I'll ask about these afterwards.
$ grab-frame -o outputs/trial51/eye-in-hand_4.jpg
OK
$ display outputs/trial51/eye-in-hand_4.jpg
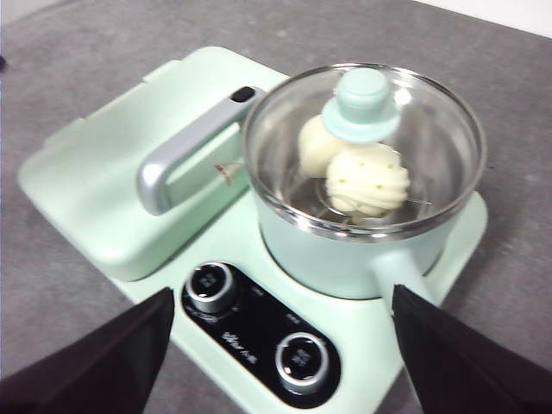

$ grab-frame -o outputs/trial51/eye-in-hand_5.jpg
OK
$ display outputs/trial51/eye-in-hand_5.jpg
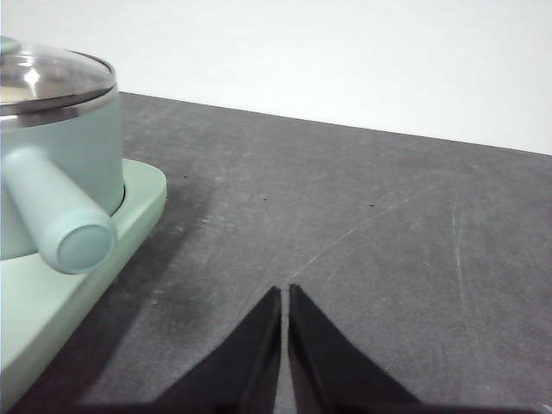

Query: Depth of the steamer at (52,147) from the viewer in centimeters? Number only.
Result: 21.9
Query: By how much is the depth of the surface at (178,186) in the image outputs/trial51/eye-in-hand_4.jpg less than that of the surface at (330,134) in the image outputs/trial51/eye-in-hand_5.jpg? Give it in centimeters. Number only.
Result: 36.2
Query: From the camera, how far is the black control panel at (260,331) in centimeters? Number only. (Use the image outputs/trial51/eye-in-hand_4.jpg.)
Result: 27.5
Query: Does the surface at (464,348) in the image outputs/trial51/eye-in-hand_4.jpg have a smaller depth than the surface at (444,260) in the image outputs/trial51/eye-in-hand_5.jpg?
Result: Yes.
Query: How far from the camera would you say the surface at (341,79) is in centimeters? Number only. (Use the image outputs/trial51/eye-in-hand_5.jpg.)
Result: 68.4
